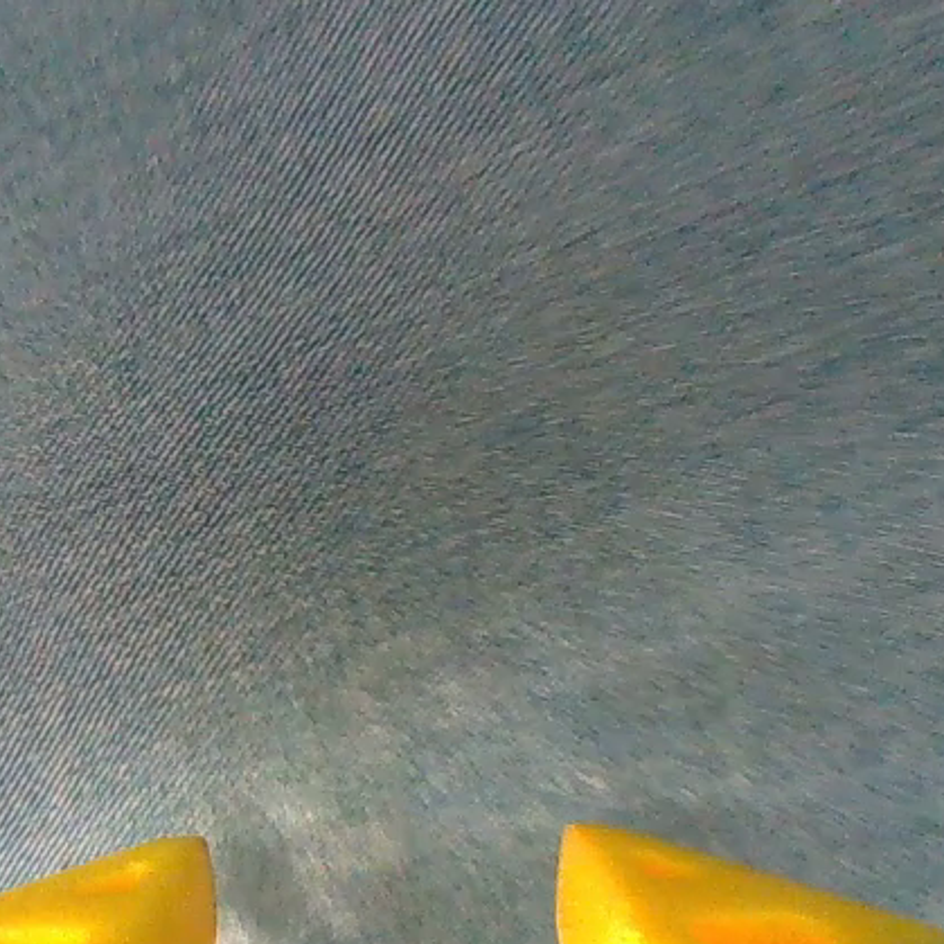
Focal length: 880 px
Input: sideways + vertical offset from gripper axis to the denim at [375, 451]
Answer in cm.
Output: Left by 0.1 cm, up by 3.1 cm.
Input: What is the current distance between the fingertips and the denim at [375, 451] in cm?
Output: ~5.7 cm.
